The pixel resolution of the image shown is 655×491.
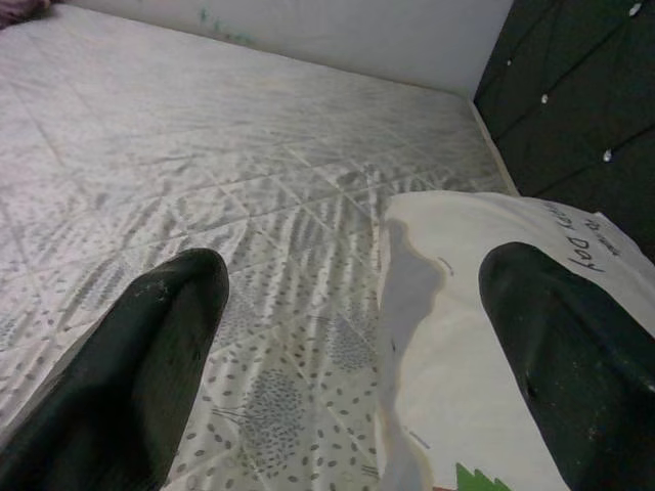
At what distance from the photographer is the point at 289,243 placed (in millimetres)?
618

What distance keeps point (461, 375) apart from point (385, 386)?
0.351 feet

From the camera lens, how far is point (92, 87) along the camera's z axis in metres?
0.870

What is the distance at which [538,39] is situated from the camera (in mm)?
920

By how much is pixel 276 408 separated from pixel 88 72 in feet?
2.879

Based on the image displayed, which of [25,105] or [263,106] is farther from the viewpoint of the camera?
[263,106]

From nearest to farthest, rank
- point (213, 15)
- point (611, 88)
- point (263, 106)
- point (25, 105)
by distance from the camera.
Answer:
point (611, 88) → point (25, 105) → point (263, 106) → point (213, 15)

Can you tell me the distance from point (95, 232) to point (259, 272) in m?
0.226

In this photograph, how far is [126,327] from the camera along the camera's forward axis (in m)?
0.064

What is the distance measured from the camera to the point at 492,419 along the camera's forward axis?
30.6cm

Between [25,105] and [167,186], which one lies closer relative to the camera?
[167,186]

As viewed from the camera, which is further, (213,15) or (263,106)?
(213,15)

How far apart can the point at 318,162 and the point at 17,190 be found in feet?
1.588

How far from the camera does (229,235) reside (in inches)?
23.81

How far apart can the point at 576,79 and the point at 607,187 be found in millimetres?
255

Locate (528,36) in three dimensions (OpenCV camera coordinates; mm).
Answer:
(463, -486, 967)

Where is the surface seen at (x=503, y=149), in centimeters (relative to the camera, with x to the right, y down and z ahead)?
(40.7, -22.4, 98.0)

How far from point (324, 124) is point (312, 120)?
0.030 meters

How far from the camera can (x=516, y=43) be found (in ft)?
3.373

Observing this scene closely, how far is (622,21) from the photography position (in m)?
0.667

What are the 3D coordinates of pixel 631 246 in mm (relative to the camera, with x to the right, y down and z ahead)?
(359, 1, 493)

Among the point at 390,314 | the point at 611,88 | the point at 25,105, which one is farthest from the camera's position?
the point at 25,105

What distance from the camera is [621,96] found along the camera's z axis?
0.633 meters
